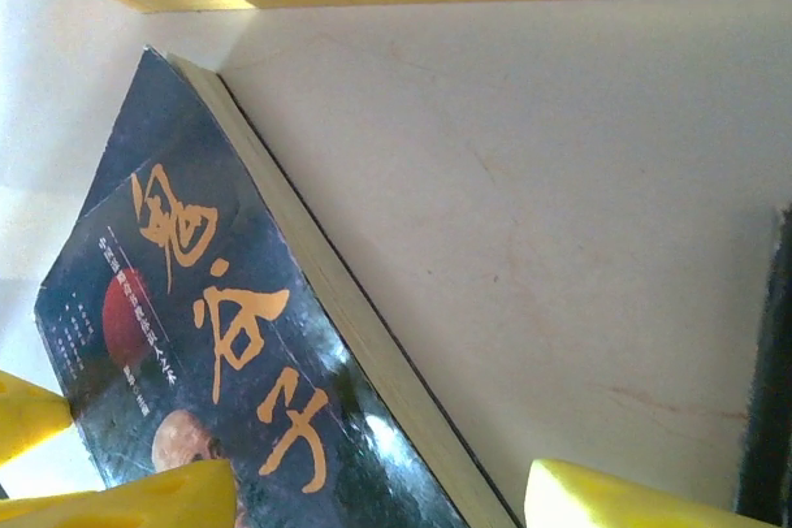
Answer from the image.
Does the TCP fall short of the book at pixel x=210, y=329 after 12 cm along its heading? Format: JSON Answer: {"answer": false}
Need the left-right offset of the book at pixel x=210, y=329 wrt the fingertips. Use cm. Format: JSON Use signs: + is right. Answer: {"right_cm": -5.5}
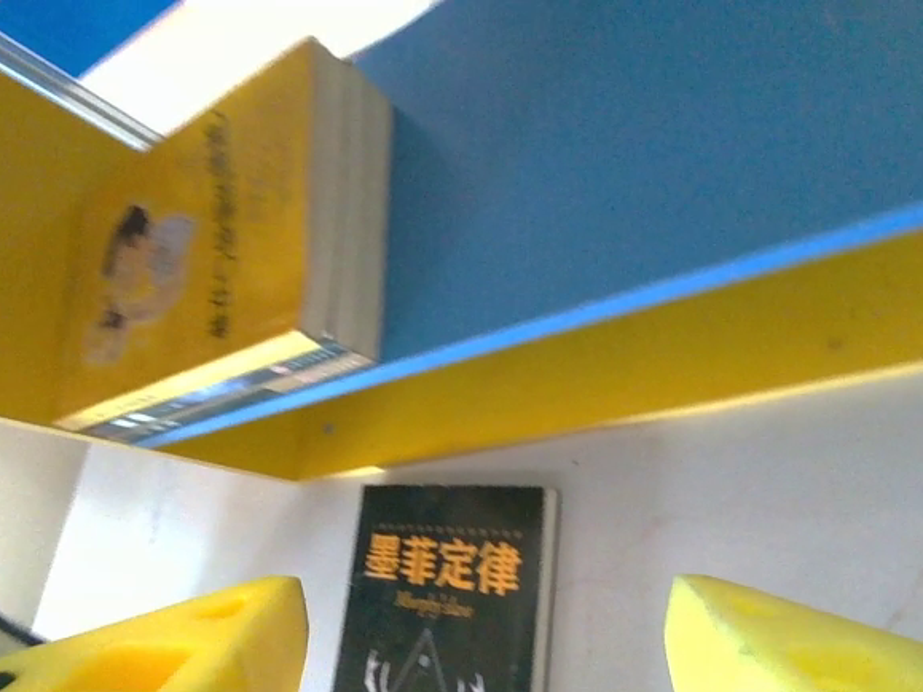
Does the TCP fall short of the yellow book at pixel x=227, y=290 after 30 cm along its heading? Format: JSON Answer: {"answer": false}
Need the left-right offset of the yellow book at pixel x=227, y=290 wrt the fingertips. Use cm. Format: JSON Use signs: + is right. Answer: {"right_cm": -11.2}
